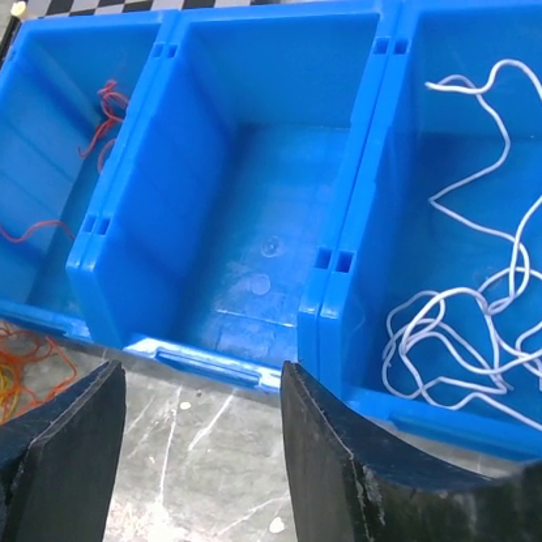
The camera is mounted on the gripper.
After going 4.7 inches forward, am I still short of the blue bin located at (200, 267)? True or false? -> true
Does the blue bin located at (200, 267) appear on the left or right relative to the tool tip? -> left
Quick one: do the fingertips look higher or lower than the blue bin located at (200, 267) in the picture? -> lower
